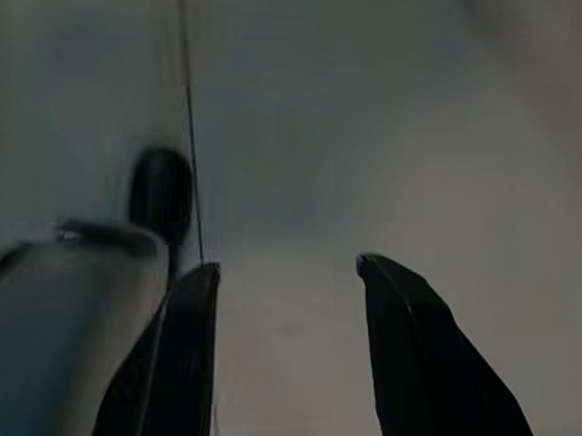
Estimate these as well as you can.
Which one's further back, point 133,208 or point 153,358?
point 133,208
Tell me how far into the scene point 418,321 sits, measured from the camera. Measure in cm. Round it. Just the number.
9
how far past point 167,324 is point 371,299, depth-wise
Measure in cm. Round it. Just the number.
2
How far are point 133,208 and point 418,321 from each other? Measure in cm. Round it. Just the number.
63
